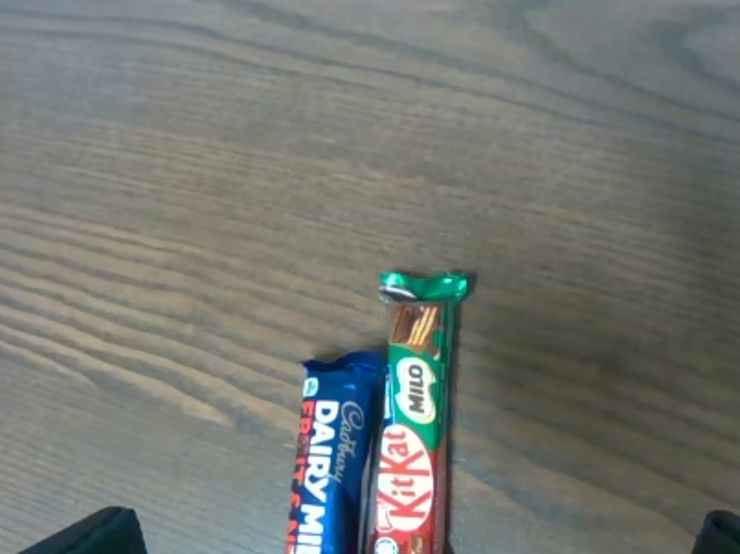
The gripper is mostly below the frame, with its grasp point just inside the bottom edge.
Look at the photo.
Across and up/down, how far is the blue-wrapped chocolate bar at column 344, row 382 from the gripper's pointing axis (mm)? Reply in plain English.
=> The sideways and vertical offset from the gripper's axis to the blue-wrapped chocolate bar at column 344, row 382 is 28 millimeters to the left and 57 millimeters down.
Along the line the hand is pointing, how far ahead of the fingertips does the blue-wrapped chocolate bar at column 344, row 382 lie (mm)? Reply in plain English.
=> Moving straight along its axis, the tool tip reaches the level of the blue-wrapped chocolate bar after 144 millimeters.
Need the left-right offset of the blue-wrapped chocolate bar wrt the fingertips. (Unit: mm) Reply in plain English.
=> Seen from the wrist camera, the blue-wrapped chocolate bar is offset from the fingertips by 28 millimeters to the left.
